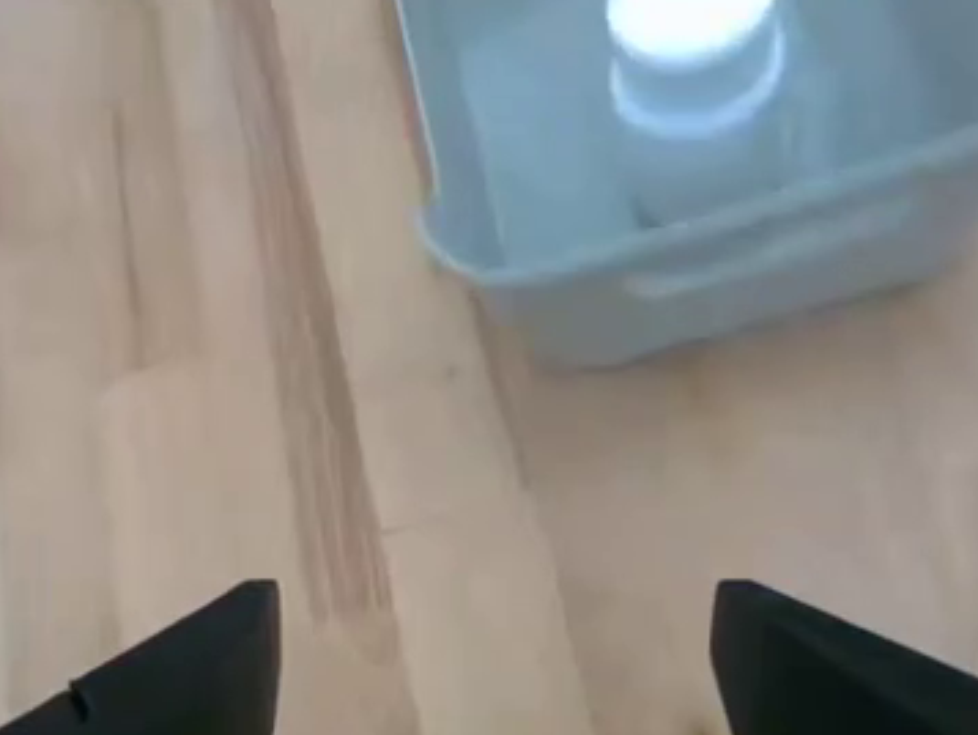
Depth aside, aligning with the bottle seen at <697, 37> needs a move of 50 millimetres to the right and 74 millimetres up.
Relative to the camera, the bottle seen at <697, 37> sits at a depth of 184 millimetres.
